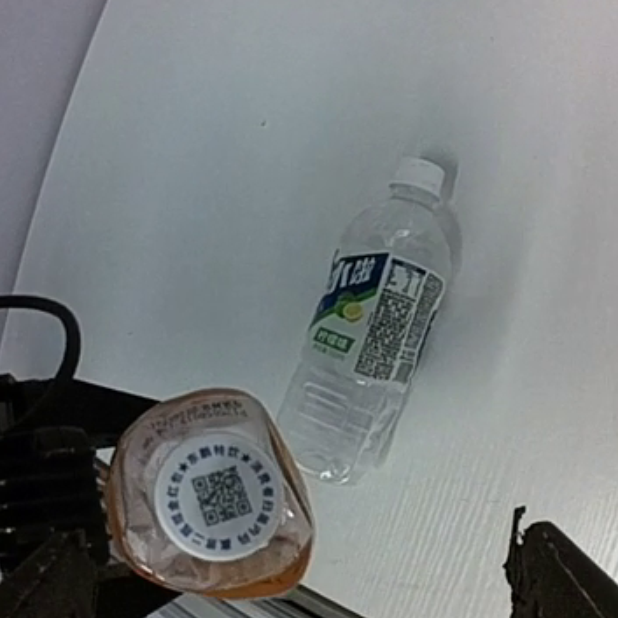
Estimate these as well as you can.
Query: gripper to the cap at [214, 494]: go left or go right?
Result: Left.
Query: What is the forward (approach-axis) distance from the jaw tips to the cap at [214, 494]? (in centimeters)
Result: ~3.8 cm.
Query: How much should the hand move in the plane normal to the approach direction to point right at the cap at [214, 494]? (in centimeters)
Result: 2.0 cm to the left and 2.4 cm down.
